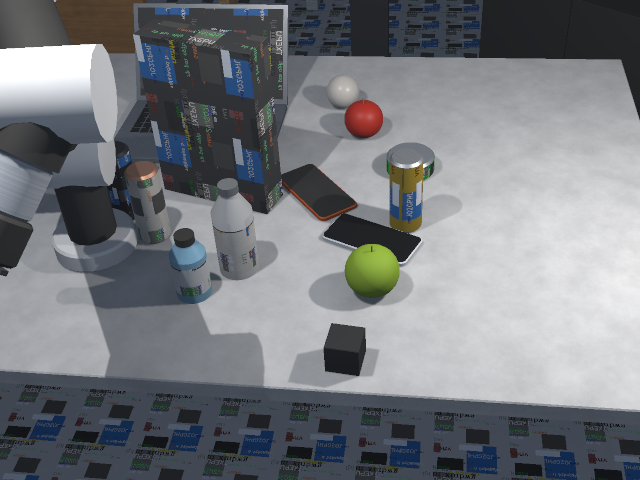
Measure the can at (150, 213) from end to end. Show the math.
Physical span ~ 13.8 cm
Endpoints: (138, 161), (158, 242)
Span in the image = sqrt((158 - 138)**2 + (242 - 161)**2) = 83 px
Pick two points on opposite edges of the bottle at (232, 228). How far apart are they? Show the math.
Physical span ~ 6.2 cm
Endpoints: (213, 231), (254, 226)
Span in the image = sqrt((254 - 213)**2 + (231 - 226)**2) = 41 px
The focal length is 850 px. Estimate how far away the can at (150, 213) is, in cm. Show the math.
Depth = focal length * physical span / span in the image = 850 * 13.8 / 83 = 141.3 cm
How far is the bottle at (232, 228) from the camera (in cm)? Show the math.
Depth = focal length * physical span / span in the image = 850 * 6.2 / 41 = 128.5 cm
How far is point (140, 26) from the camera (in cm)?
170.7
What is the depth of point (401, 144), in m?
1.522
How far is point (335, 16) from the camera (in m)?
3.687
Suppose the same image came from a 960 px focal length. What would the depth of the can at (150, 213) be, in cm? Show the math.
Depth = focal length * physical span / span in the image = 960 * 13.8 / 83 = 159.6 cm
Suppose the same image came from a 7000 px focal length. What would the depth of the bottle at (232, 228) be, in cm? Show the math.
Depth = focal length * physical span / span in the image = 7000 * 6.2 / 41 = 1058.5 cm
